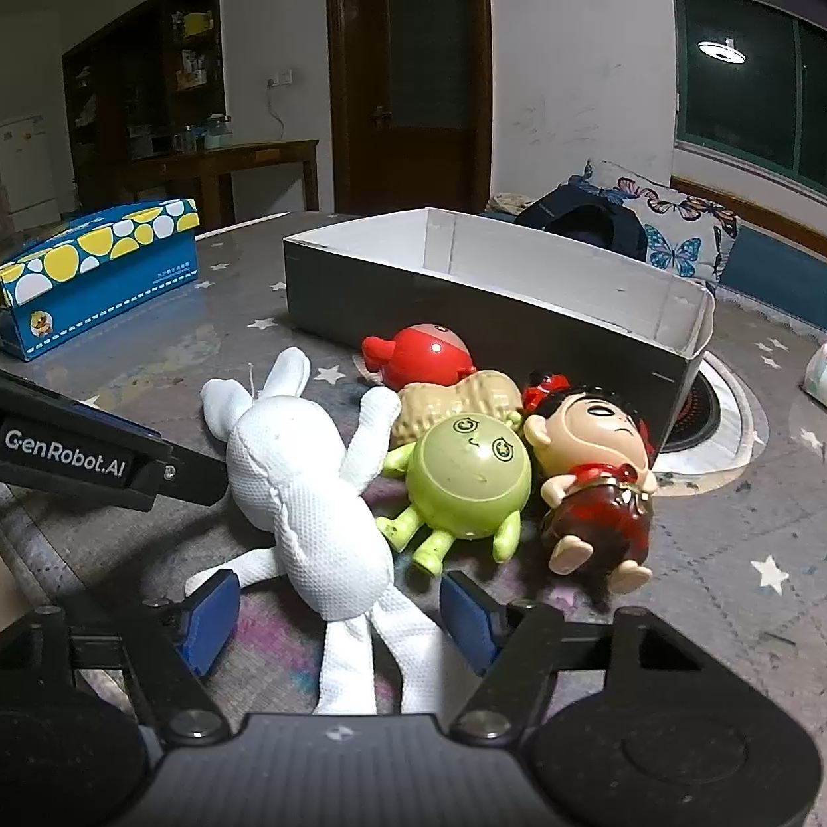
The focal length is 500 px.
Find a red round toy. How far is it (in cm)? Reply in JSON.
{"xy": [426, 352], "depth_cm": 26.6}
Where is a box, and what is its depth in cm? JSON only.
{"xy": [522, 274], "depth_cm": 41.2}
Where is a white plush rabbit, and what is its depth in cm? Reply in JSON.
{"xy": [297, 481], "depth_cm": 17.6}
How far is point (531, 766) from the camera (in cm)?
4.7
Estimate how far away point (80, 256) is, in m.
0.388
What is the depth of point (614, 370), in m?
0.234
